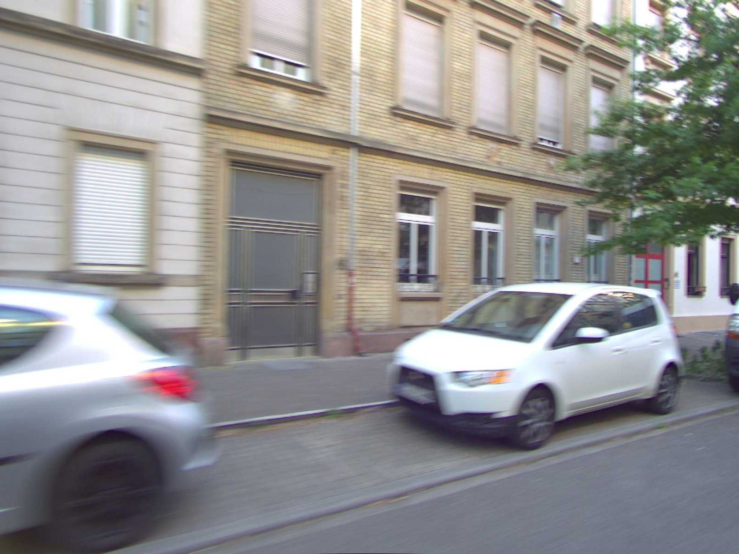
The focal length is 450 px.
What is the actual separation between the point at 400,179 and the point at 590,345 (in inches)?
219

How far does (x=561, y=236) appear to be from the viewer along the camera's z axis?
12.1 meters

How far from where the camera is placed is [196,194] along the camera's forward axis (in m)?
7.37

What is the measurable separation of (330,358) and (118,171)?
4514 millimetres

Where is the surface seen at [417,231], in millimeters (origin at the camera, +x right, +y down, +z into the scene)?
(1573, -1412, 14874)

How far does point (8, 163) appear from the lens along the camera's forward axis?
243 inches

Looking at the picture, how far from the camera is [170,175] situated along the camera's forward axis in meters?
7.13

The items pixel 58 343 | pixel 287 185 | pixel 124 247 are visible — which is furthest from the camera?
pixel 287 185

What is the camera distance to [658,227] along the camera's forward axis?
7719mm

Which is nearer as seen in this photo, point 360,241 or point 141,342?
point 141,342

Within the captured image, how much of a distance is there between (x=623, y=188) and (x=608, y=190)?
1.34 feet

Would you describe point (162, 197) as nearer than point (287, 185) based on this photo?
Yes

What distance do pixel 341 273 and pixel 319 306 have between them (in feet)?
2.40

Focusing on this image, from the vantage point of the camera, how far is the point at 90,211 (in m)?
6.78

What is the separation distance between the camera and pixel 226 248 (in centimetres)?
783

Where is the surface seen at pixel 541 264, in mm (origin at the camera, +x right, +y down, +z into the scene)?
(4723, -315, 12471)

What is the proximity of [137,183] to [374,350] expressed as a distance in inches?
197

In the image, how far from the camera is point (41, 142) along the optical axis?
6.33 meters

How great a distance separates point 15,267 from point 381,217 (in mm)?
5935

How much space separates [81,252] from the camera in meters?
6.72

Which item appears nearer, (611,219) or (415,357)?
(415,357)

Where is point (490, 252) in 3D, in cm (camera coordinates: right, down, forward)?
(321, -62, 1204)

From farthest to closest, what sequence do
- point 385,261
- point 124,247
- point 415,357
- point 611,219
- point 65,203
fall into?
point 611,219, point 385,261, point 124,247, point 65,203, point 415,357
